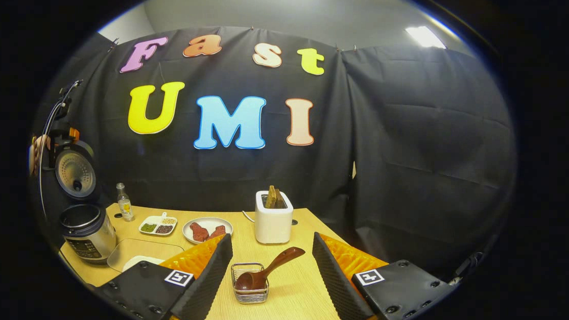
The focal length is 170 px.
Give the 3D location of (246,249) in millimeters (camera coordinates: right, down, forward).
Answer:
(-127, 353, 473)

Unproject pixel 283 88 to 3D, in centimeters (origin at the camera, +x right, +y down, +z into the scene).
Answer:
(0.3, -48.3, 87.6)

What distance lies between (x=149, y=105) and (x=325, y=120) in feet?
3.43

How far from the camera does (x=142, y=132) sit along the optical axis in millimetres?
596

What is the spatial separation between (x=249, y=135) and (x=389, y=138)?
81.6cm

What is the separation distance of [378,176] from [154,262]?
45.18 inches

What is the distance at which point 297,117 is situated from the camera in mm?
911

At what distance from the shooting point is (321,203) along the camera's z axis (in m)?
1.00

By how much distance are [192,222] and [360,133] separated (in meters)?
1.09

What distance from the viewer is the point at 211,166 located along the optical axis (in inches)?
30.78

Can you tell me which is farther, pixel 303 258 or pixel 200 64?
pixel 200 64

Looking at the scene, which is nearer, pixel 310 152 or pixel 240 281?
pixel 240 281

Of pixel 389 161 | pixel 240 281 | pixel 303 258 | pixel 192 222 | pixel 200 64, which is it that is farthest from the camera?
pixel 389 161

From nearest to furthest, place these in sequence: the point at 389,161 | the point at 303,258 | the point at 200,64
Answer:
the point at 303,258
the point at 200,64
the point at 389,161

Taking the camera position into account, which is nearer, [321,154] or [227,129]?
[227,129]

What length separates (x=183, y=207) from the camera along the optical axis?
751 mm

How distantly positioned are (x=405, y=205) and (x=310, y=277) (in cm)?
71.5

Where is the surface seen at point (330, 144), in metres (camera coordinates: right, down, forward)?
(0.286, -0.113, 0.986)

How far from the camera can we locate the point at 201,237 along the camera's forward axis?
18.98 inches

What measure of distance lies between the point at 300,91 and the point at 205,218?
0.95 metres

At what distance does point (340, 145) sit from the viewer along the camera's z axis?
3.269ft

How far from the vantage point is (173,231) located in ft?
1.58

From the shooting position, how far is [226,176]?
813 mm
